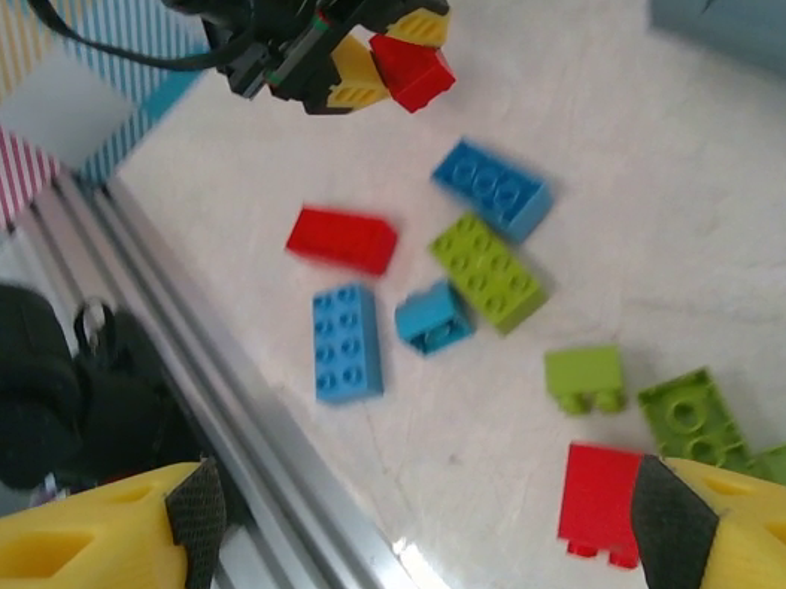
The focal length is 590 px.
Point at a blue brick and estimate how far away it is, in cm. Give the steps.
Position in the image: (504, 194)
Edges: (475, 211), (513, 164)
Apparent size = √((513 − 475)² + (211 − 164)²) = 60 px
Actual size ≈ 3.3 cm
Distance from the camera = focal length × actual size ÷ apparent size = 590 × 3.3 ÷ 60 = 32.5 cm
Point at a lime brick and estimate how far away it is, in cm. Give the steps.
Position in the image: (485, 272)
Edges: (448, 230), (525, 317)
Apparent size = √((525 − 448)² + (317 − 230)²) = 116 px
Actual size ≈ 6.4 cm
Distance from the camera = focal length × actual size ÷ apparent size = 590 × 6.4 ÷ 116 = 32.6 cm
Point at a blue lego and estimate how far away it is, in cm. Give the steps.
Position in the image: (431, 321)
Edges: (398, 335), (461, 305)
Apparent size = √((461 − 398)² + (335 − 305)²) = 70 px
Actual size ≈ 3.5 cm
Distance from the camera = focal length × actual size ÷ apparent size = 590 × 3.5 ÷ 70 = 29.5 cm
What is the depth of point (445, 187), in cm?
33.1
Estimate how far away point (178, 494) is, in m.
0.079
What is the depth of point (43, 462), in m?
0.284
